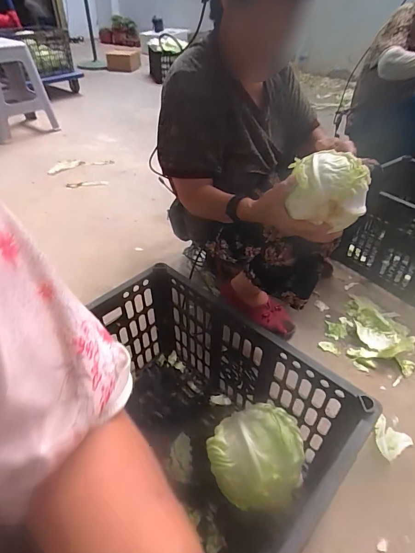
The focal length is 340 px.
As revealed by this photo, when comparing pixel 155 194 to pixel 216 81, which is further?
pixel 155 194

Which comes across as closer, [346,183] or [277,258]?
[346,183]

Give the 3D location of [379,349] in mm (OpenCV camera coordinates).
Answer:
(452, 193, 897)

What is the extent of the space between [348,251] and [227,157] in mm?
641

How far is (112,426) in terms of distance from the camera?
21.8 centimetres

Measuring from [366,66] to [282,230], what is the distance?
1.574 m

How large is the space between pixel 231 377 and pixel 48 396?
1.796 feet

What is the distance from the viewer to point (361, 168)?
1.819 ft

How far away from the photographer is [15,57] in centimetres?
211.9

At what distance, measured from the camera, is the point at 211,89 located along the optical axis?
2.318 feet

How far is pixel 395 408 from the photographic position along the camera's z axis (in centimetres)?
77.5

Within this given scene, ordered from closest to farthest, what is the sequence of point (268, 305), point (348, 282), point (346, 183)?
point (346, 183) < point (268, 305) < point (348, 282)

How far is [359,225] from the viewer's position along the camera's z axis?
1.137 metres

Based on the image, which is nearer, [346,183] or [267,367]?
[346,183]

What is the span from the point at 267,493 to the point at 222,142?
0.687 meters

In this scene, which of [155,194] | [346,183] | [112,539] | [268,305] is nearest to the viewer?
[112,539]

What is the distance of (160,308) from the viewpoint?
0.728 metres

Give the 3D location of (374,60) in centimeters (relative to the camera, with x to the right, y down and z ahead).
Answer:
(79.0, -102.0, 161.5)

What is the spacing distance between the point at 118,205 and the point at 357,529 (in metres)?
1.374

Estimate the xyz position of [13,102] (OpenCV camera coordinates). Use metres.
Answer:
(-1.294, -1.159, 2.277)

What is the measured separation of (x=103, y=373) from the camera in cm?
21.2

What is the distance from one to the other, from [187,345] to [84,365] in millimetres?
579

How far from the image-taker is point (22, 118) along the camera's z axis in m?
2.344
